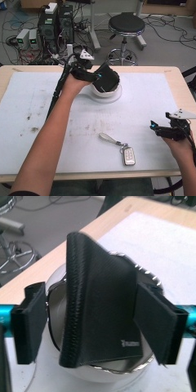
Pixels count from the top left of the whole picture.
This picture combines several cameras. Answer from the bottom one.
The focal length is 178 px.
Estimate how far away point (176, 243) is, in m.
0.363
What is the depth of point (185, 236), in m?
0.374
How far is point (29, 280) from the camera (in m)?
0.350
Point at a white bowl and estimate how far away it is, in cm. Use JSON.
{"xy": [106, 376], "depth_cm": 15.2}
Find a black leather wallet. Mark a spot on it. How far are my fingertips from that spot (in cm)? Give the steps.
Where the fingertips would meet: at (90, 305), depth ~ 11.4 cm
Black leather wallet: at (98, 310), depth ~ 13.9 cm
Ahead = object depth - fingertip depth = 13.9 - 11.4 = 2.5 cm
Right of the fingertips ~ 0.9 cm
Down from the fingertips ~ 0.6 cm
Distance = sqrt(ahead**2 + right**2 + down**2) = sqrt(2.5**2 + 0.9**2 + 0.6**2) = 2.7 cm
